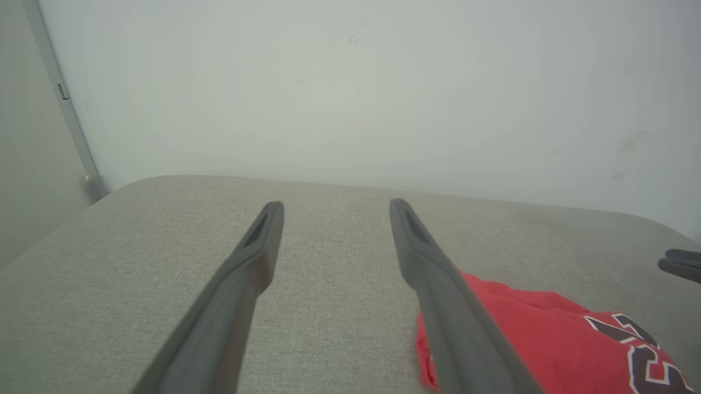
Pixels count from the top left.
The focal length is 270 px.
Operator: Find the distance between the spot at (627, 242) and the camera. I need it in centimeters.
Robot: Estimated at 42.3cm.
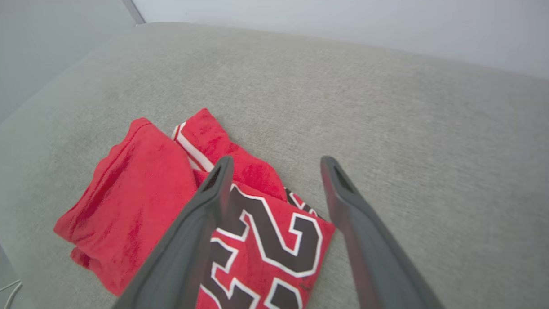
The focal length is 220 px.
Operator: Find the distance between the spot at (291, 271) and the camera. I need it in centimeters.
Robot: Estimated at 14.2cm.
